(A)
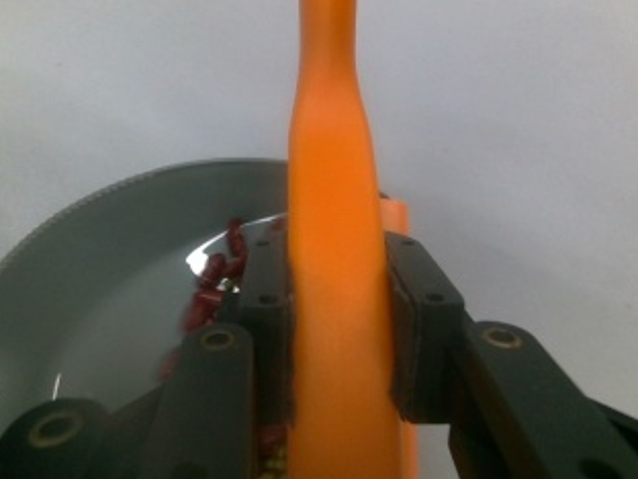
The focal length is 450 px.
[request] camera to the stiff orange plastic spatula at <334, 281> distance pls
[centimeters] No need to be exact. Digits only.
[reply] 9
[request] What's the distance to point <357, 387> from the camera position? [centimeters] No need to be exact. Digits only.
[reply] 8
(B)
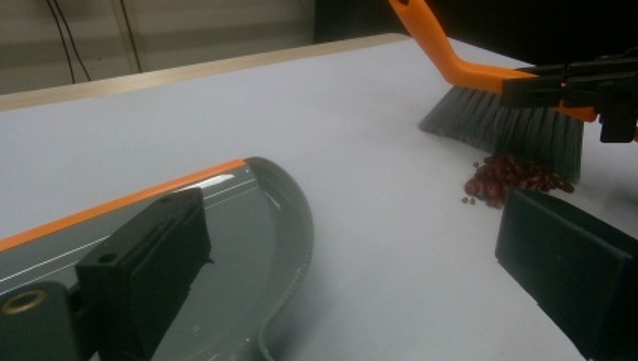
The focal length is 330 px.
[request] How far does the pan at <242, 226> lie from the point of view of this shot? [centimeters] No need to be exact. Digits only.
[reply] 21
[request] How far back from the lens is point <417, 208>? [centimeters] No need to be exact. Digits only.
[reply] 24
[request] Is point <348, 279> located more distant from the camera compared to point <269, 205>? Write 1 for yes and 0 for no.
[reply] 0
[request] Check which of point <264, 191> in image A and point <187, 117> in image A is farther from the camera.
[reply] point <187, 117> in image A
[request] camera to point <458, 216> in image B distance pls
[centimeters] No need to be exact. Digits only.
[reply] 24
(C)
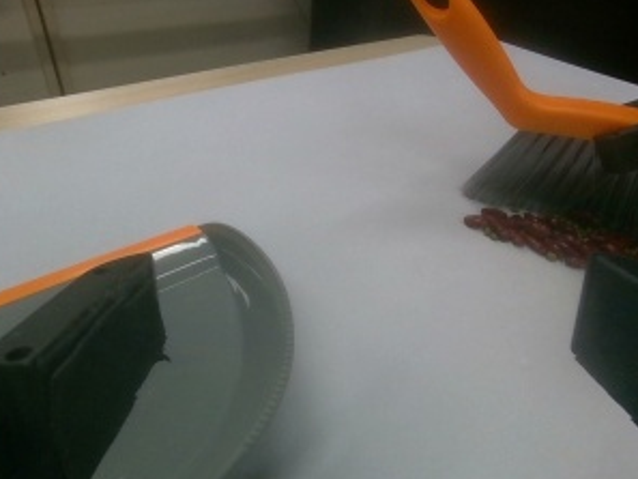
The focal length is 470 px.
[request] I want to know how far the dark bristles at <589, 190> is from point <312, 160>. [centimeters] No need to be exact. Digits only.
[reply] 19
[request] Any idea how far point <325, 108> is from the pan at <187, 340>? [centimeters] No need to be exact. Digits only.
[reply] 27
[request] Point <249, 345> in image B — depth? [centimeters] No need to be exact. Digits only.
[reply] 15
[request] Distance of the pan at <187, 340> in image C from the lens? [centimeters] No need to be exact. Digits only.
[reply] 20
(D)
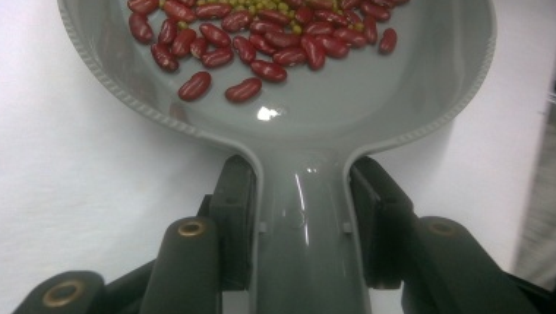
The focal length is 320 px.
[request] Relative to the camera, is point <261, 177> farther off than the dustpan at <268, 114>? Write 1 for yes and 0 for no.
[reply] 0
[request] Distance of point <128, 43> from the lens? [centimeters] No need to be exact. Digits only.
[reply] 12
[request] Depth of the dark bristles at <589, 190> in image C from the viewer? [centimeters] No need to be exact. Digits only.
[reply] 32
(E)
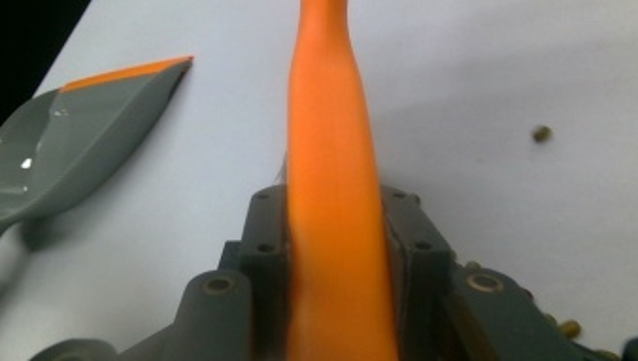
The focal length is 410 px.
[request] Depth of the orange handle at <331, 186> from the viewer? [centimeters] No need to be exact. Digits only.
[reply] 8
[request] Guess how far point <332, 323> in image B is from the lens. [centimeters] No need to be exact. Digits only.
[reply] 17
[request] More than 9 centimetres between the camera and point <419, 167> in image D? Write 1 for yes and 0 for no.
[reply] 1
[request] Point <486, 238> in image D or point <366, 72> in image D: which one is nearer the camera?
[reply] point <486, 238> in image D
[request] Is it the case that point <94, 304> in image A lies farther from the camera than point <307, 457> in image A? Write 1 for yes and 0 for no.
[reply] 1
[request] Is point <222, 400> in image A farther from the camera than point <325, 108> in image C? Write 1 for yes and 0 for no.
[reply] 0
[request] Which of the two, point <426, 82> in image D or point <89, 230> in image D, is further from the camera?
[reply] point <426, 82> in image D
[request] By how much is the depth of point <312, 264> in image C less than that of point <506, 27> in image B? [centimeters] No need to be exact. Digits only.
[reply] 57
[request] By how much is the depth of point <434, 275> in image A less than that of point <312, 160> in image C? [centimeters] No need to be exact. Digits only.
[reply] 25
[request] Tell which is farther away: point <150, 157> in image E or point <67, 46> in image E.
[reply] point <67, 46> in image E
